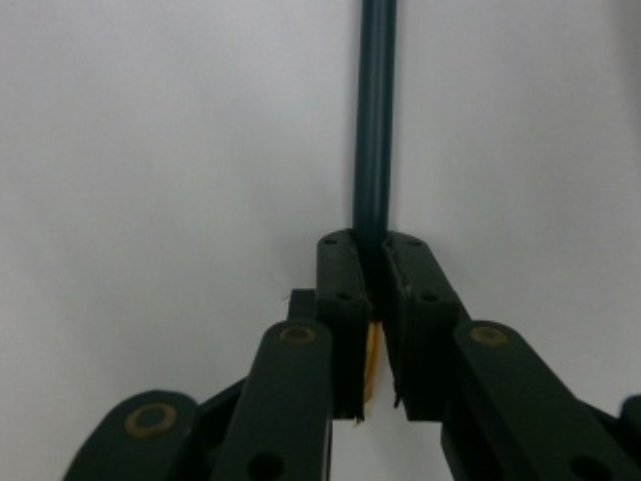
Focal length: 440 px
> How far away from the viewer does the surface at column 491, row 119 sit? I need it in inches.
3.8
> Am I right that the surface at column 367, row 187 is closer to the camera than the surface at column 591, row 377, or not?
yep
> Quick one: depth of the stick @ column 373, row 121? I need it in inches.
3.6
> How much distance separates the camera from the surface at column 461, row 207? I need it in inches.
4.0
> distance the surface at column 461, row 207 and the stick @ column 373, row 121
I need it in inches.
1.2
